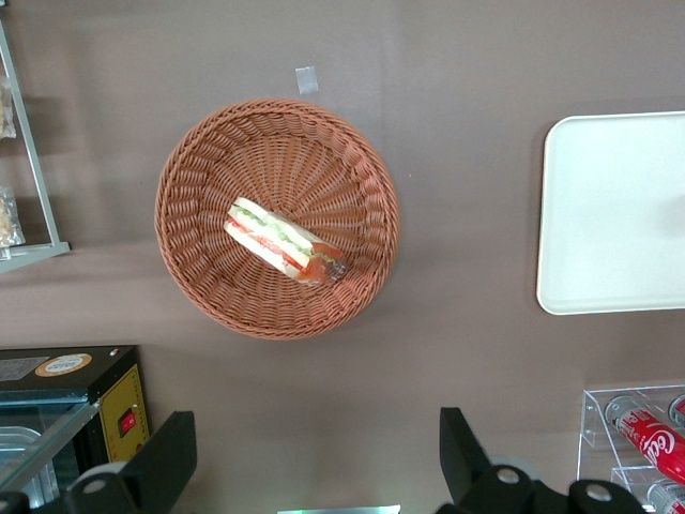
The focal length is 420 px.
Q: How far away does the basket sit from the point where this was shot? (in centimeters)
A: 54.3
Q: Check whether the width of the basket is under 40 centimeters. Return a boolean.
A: True
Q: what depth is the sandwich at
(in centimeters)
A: 46.2
